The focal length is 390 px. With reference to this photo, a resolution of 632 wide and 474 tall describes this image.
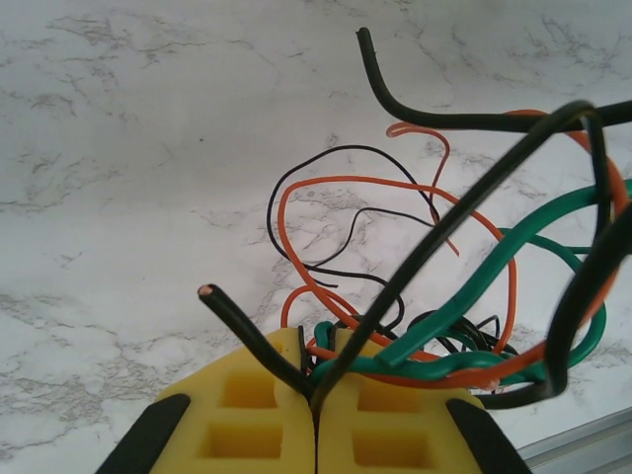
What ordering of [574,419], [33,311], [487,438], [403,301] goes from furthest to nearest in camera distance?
1. [574,419]
2. [403,301]
3. [33,311]
4. [487,438]

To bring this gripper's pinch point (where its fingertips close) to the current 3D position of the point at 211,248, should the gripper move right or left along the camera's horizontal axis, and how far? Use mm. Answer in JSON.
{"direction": "left", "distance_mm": 72}

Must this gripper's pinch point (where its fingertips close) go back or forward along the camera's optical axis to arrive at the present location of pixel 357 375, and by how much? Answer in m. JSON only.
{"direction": "back", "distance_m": 0.024}

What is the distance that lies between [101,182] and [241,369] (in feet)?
0.750

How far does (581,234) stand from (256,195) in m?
0.298

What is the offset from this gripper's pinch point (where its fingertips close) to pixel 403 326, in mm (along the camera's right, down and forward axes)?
(69, 40, 205)

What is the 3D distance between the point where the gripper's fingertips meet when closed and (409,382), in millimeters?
31

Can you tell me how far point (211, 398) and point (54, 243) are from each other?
234 mm

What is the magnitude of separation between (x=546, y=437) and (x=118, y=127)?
1.374 ft

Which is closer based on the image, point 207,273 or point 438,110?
point 207,273

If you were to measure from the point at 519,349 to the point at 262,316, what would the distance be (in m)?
0.223

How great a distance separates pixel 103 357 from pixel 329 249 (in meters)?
0.168

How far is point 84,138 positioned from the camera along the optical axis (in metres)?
0.251

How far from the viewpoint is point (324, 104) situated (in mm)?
295

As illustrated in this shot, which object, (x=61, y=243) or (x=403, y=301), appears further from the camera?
(x=403, y=301)

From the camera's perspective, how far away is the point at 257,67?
0.930 ft

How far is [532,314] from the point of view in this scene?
332 mm

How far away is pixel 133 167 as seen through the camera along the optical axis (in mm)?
258

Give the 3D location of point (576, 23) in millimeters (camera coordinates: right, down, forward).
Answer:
(251, -204, 365)

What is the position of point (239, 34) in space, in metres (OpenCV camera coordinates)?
(-0.055, -0.149, 0.282)

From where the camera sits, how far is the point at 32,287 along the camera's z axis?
23.9 centimetres

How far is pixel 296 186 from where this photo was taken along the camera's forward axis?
0.284 metres

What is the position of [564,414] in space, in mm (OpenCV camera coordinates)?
(219, 156, 333)

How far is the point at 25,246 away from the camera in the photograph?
0.239 metres

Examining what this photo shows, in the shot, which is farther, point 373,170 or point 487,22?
point 487,22

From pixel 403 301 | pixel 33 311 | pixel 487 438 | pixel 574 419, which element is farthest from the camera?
pixel 574 419

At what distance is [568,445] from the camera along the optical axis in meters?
0.329
